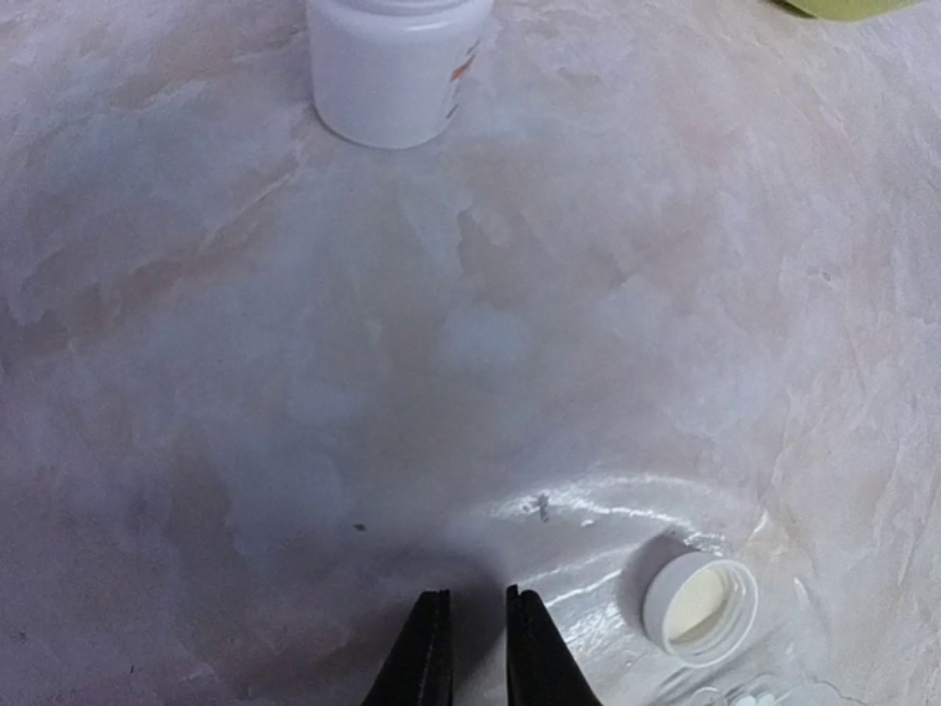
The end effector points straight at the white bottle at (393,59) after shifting 0.01m to the left and 0.10m up.
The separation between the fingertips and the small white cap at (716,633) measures 0.06m.
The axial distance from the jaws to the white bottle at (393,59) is 0.03m.
